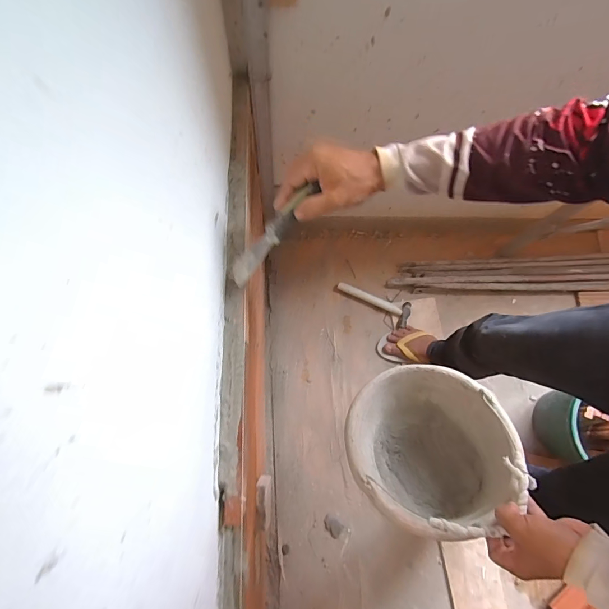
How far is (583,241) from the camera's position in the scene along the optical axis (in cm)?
125.6

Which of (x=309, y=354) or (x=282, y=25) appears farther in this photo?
(x=309, y=354)

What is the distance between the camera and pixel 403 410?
0.682m

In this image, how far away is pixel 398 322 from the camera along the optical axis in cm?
114.7

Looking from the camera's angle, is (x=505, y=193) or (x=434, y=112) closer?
(x=505, y=193)

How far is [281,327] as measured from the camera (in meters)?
1.137

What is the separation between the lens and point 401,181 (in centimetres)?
41.9

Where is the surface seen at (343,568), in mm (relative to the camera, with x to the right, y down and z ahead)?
(110, 746, 1003)

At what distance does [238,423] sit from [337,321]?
72.3 centimetres

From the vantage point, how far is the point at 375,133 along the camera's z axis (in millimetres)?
781

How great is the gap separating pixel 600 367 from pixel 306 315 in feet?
2.530

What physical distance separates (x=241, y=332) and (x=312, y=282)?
0.684m

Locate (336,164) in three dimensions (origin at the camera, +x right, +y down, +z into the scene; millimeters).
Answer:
(37, -161, 408)

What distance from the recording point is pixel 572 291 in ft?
3.925

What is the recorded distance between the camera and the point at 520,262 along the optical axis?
1211 mm

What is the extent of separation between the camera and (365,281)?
1.201 meters

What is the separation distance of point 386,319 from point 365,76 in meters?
0.728

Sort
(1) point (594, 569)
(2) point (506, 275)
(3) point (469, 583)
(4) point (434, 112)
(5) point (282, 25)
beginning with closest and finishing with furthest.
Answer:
1. (1) point (594, 569)
2. (5) point (282, 25)
3. (4) point (434, 112)
4. (3) point (469, 583)
5. (2) point (506, 275)

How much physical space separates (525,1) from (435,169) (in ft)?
1.278

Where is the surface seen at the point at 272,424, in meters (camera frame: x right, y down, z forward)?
(-0.096, 0.364, 1.075)

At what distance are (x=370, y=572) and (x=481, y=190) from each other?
107.2cm

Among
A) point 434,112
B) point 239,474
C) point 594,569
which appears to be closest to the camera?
point 594,569
